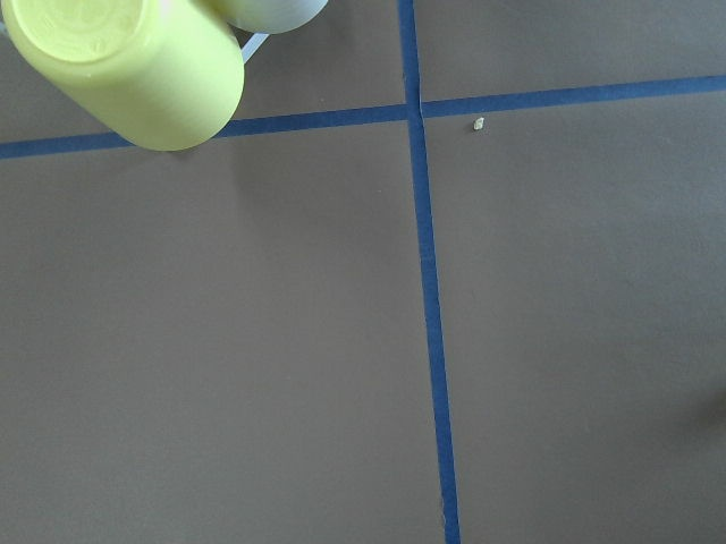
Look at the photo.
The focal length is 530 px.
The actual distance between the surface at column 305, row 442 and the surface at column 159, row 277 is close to 14.2 centimeters.
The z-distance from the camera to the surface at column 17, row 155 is 33.1 centimeters.
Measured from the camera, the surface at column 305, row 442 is 34.1 centimeters away.
